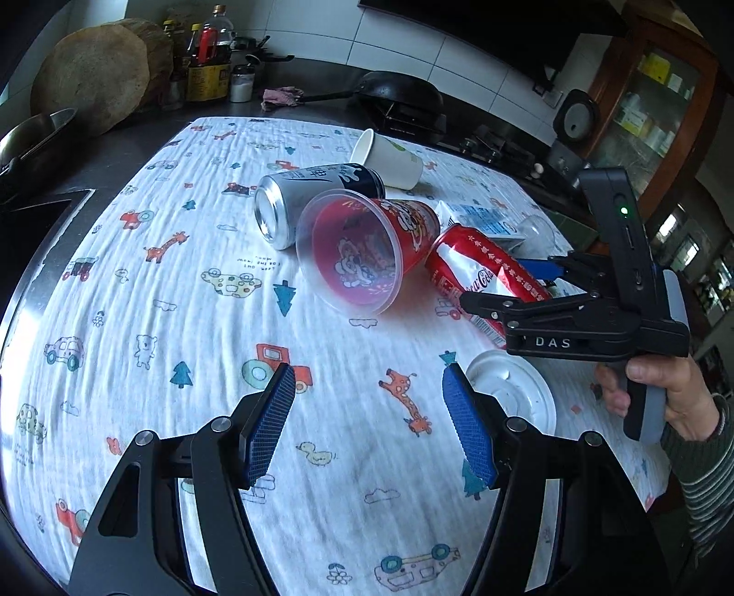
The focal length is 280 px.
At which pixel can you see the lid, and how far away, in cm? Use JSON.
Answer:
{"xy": [512, 396], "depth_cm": 19.6}

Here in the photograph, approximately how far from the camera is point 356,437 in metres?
0.158

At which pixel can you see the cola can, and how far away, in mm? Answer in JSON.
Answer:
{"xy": [477, 279], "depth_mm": 210}

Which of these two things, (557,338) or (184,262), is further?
(184,262)

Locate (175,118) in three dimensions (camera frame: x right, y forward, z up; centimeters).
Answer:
(-42.6, 42.0, 39.1)

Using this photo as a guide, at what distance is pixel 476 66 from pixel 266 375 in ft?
4.219

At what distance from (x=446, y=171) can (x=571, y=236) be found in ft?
2.685

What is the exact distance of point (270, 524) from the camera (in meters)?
0.109

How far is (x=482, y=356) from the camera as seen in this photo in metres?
0.204

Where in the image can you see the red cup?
(362, 256)

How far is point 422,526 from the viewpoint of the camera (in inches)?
4.99

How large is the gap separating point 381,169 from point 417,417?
28.4 centimetres

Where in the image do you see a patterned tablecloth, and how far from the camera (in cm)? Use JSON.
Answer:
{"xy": [152, 293], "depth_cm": 17.3}

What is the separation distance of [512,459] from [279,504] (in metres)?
0.126

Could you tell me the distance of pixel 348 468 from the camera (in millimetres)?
144

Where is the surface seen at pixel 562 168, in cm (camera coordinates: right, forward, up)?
(82.3, 91.0, 54.5)

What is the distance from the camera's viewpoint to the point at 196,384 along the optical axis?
0.147 metres

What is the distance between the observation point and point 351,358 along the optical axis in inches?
7.59

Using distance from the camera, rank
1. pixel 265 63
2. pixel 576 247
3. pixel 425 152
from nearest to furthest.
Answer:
pixel 425 152, pixel 265 63, pixel 576 247

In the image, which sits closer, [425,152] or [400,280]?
[400,280]

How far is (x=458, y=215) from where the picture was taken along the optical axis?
28.5 centimetres
